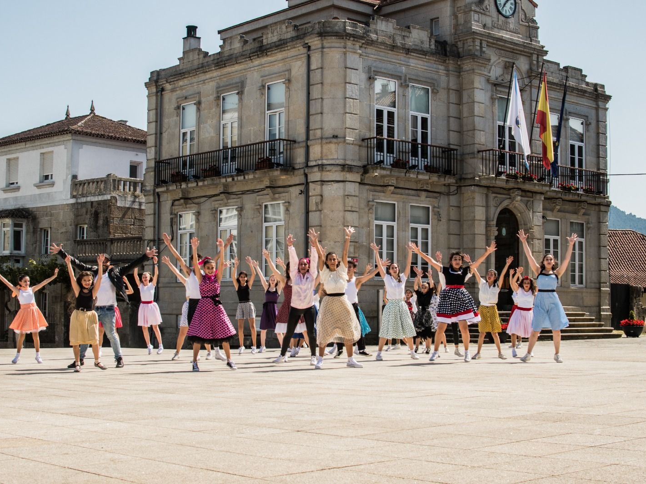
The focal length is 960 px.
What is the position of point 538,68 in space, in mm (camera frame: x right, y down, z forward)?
(7558, -6100, 33896)

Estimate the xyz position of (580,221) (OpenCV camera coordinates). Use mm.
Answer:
(9559, -769, 35910)

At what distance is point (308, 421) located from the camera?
889 centimetres

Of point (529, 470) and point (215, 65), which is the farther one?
point (215, 65)

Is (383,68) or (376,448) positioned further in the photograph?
(383,68)

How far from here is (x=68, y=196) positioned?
4211cm

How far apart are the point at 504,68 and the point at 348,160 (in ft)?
24.2

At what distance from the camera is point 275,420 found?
8.97 meters

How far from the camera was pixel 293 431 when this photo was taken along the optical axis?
27.0ft

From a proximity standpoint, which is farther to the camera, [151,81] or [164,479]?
[151,81]

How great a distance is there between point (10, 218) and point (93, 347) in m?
29.0

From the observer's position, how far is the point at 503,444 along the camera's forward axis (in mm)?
7541

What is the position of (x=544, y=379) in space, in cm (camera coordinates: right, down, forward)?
(309, 193, 1351)

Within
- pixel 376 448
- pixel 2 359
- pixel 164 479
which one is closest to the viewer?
pixel 164 479

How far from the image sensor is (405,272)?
1812 centimetres

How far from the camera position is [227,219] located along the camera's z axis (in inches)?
1276

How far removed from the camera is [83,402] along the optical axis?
10.6m

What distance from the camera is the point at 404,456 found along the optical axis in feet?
23.0

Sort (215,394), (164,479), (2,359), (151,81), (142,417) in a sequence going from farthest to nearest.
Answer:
1. (151,81)
2. (2,359)
3. (215,394)
4. (142,417)
5. (164,479)

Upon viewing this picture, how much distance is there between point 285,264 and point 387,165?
4.54 metres

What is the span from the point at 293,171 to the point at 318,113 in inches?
76.6

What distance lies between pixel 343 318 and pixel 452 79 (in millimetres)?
17625

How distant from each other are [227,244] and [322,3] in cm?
1781
